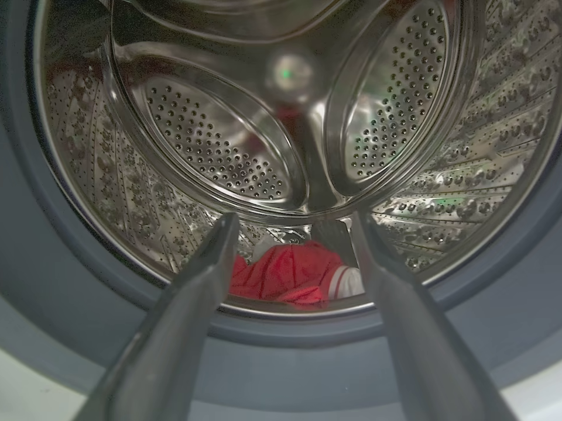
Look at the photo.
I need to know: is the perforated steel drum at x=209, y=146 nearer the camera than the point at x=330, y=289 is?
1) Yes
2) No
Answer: 2
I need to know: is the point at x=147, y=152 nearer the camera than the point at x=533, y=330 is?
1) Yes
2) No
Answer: 2
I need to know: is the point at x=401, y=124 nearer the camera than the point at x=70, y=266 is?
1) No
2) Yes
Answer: 1
